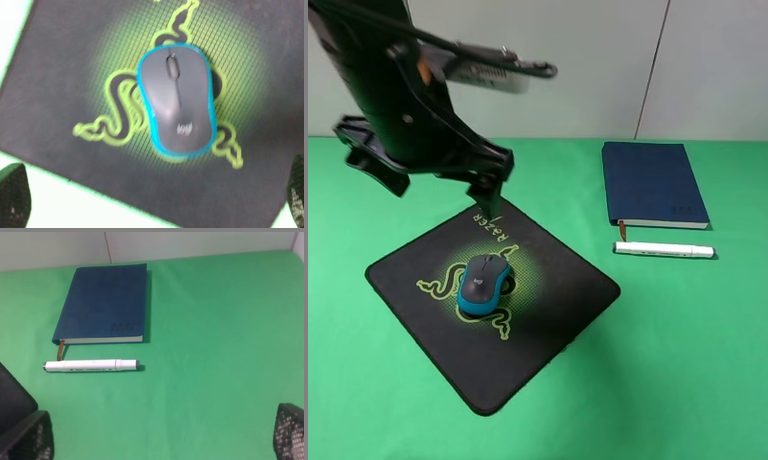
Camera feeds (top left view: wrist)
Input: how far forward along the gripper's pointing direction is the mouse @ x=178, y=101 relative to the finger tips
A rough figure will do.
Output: The mouse @ x=178, y=101: 12 centimetres.
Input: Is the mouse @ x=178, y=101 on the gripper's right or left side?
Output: Pretty sure it's right.
